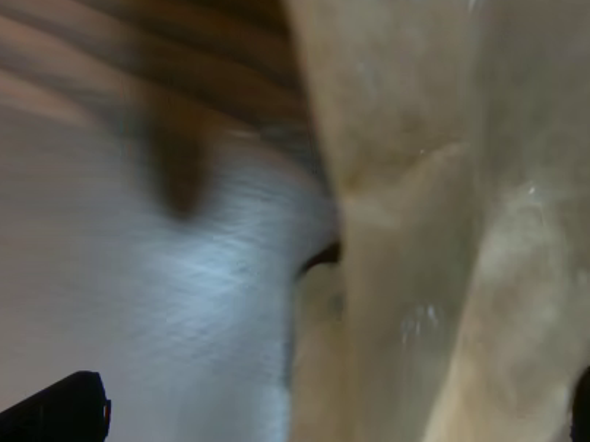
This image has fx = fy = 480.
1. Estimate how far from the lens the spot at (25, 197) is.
12.8 cm.
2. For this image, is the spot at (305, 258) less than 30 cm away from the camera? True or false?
True.
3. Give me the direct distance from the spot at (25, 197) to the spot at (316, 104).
8.1 cm.
